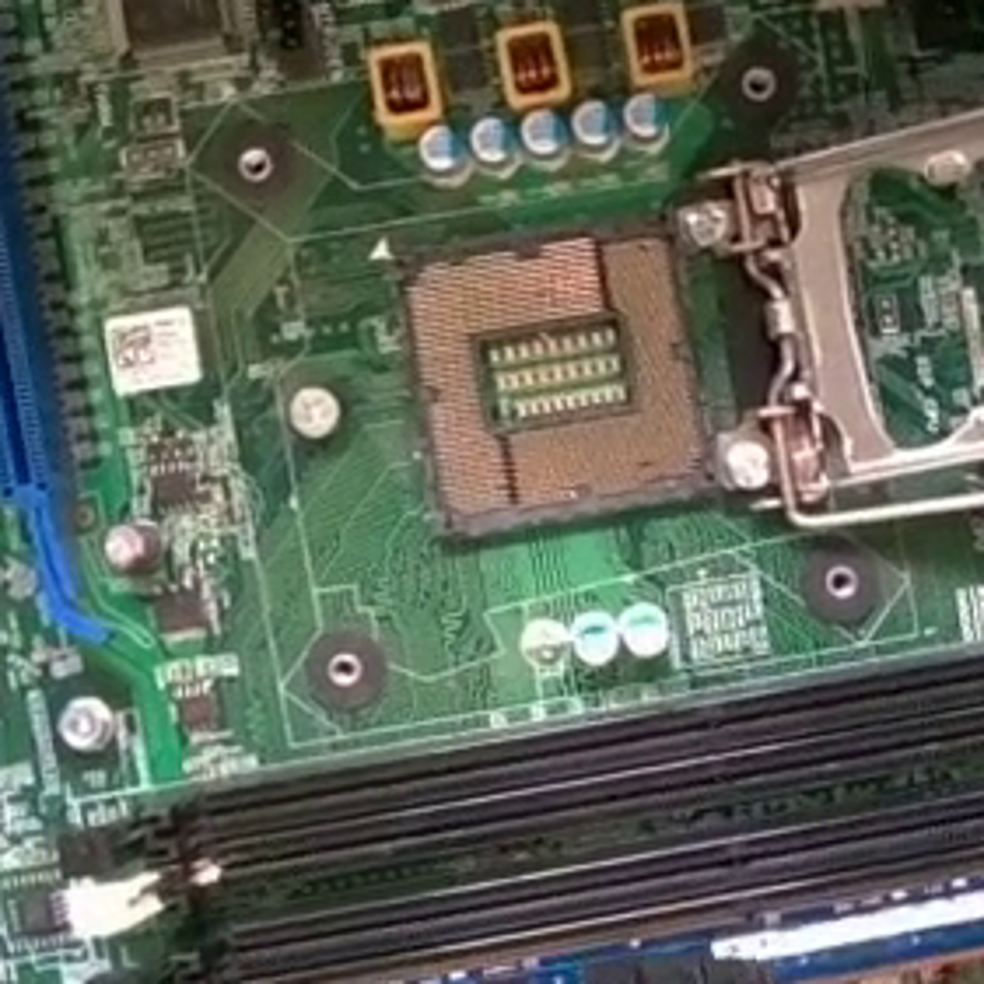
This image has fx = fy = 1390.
### If someone blew on the green motherboard at (327, 562) from the side facing the middle of the photo, which way would it drift in the image, left or right?
left

### If this photo were printed on thin paper and viewed from the front, which side would the green motherboard at (327, 562) be on, right or left?
left

